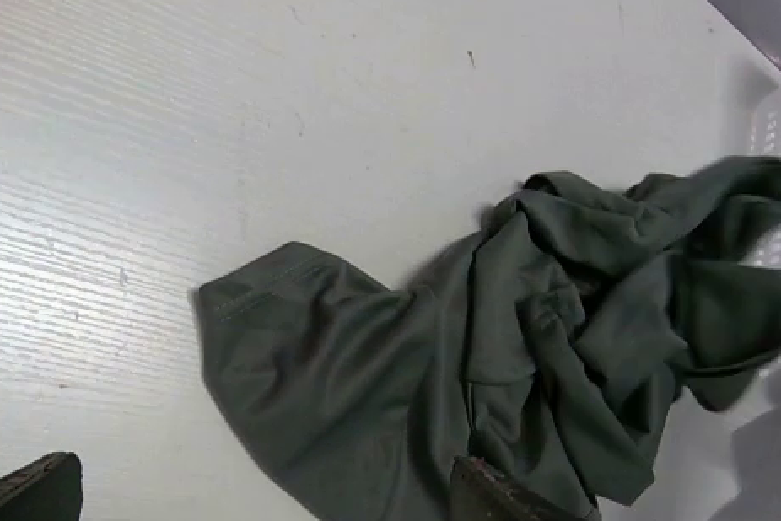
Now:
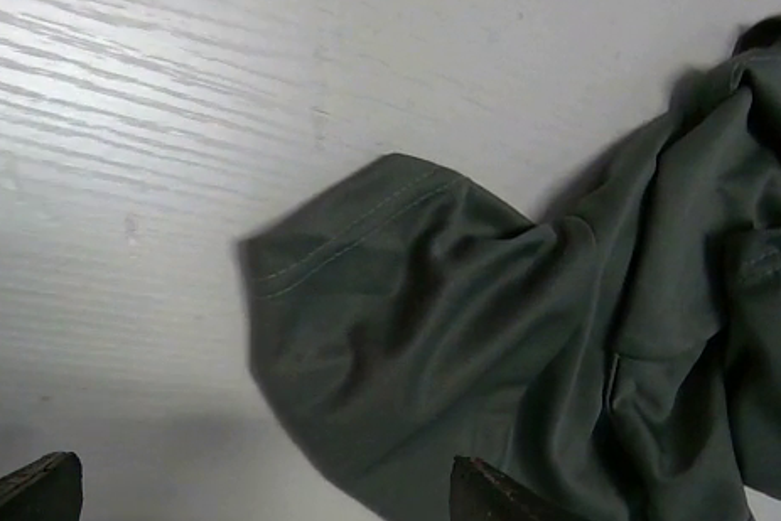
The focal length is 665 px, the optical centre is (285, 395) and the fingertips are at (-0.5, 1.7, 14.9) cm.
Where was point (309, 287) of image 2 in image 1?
[243, 320]
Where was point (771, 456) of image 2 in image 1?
[598, 461]
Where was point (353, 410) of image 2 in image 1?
[278, 409]
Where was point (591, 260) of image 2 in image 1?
[433, 310]
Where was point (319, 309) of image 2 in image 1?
[251, 337]
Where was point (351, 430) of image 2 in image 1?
[278, 426]
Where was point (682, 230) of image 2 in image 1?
[499, 299]
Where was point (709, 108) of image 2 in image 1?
[501, 224]
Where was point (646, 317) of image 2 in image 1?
[484, 355]
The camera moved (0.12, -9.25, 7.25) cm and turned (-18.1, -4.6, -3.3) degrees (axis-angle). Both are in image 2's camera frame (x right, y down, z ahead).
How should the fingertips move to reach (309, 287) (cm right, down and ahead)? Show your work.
In image 1: (243, 320)
Lens distortion: small
Without the rotation = (243, 320) rotated by (18.1, 4.6, 3.3) degrees = (307, 91)
Parallax in y = 91 - 287 = -196 px
Pixels from centre = 91 - 395 = -304 px
Depth = (focal length * move down - pixels from centre * move ahead) / parallax = (665 * (-9.25) - (-304) * 7.25) / (-196) = (-6151.25 - (-2204)) / (-196) = -3947.25 / (-196) = 20.1 cm
Right of the camera = (x - centre x) * depth / focal length = (309 - 285) * 20.1 / 665 = 0.7 cm
Down from the camera = (y - centre y) * depth / focal length = (287 - 395) * 20.1 / 665 = -3.3 cm
From the fingertips = (right, down, depth) - fingertips = (0.7, -3.3, 20.1) - (-0.5, 1.7, 14.9) = (1.2, -5.0, 5.2) cm
Between the fingers? no
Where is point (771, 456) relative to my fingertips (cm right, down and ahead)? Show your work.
In image 1: (598, 461)
Lens distortion: small
Without the rotation = (598, 461) rotated by (18.1, 4.6, 3.3) degrees = (673, 268)
Parallax in y = 268 - 456 = -188 px
Pixels from centre = 268 - 395 = -127 px
Depth = (focal length * move down - pixels from centre * move ahead) / parallax = (665 * (-9.25) - (-127) * 7.25) / (-188) = (-6151.25 - (-920.75)) / (-188) = -5230.5 / (-188) = 27.8 cm
Right of the camera ~ 20.6 cm
Down from the camera ~ 2.6 cm
From the fingertips = (right, down, depth) - fingertips = (20.6, 2.6, 27.8) - (-0.5, 1.7, 14.9) = (21.1, 0.9, 12.9) cm
Between the fingers? no
